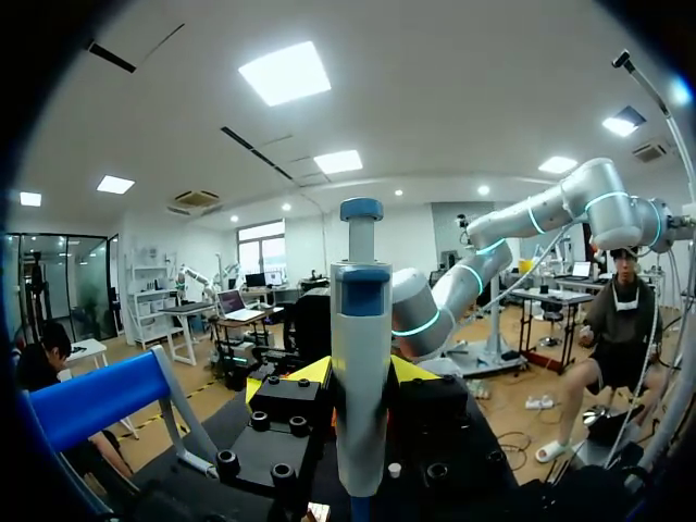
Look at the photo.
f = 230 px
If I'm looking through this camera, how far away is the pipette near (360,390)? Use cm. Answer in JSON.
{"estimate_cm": 7.5}
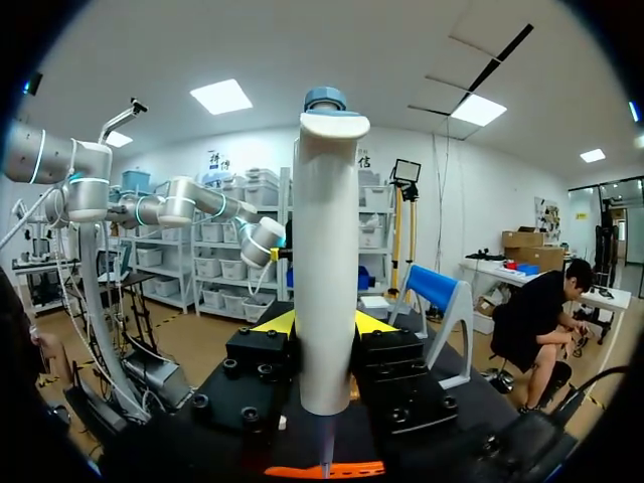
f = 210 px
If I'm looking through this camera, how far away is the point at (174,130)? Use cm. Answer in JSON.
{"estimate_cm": 238.6}
